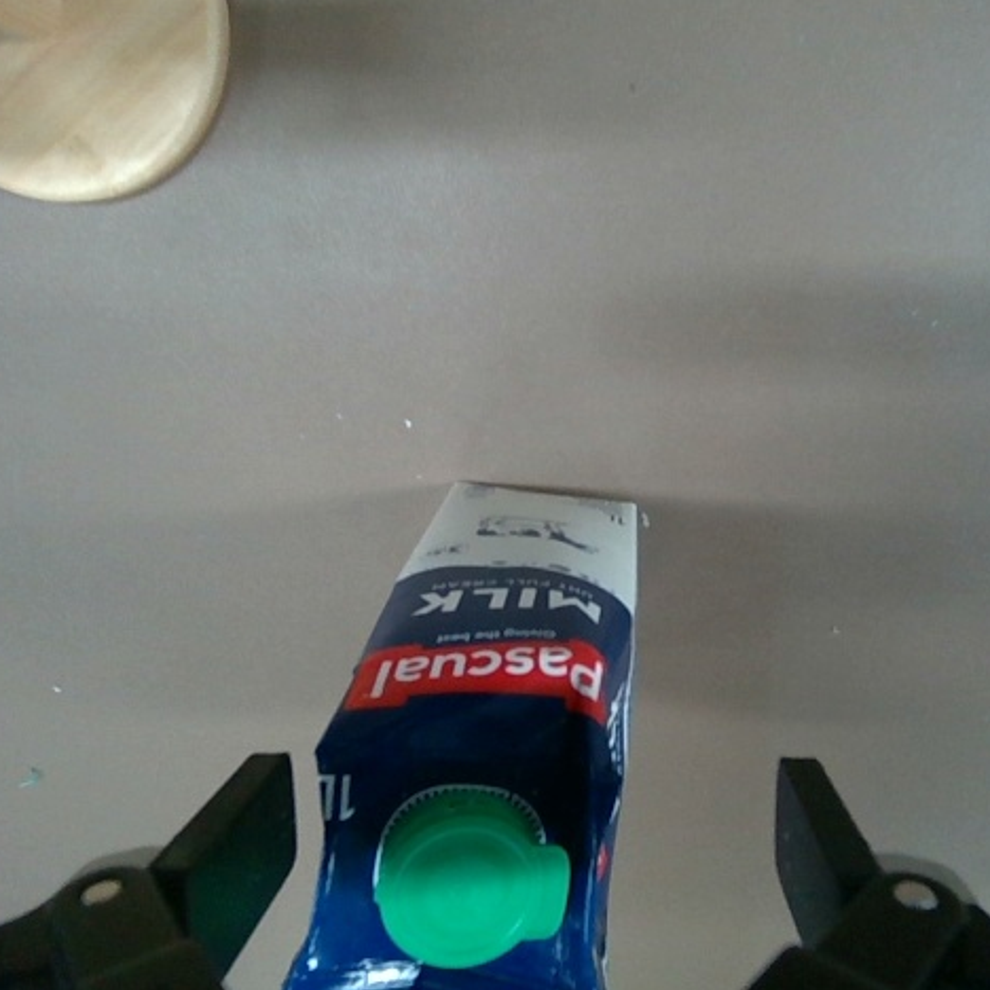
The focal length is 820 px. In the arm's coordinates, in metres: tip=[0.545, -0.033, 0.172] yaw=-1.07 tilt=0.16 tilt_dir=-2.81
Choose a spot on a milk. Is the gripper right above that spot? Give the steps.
Milk: pixel (498, 701)
Where the gripper would land: (534, 805)
Offset right in the picture ~ -0.007 m
Offset up in the picture ~ 0.020 m
Picture right, in the arm's axes = (cos(yaw), sin(yaw)) = (cos(-1.07), sin(-1.07)) = (0.480, -0.877)
Picture up, in the arm's axes = (-sin(yaw), cos(yaw)) = (0.877, 0.480)
Move = offset right * picture right + offset up * picture up = -0.007 * (0.480, -0.877) + 0.020 * (0.877, 0.480) = (0.014, 0.016) m
Target = tip + move = (0.545, -0.033) + (0.014, 0.016) = (0.559, -0.017) m
Distance to move = sqrt(0.014**2 + 0.016**2) = 0.021 m
Lined up (within 0.02 m)? 0.021 >= 0.02, so no
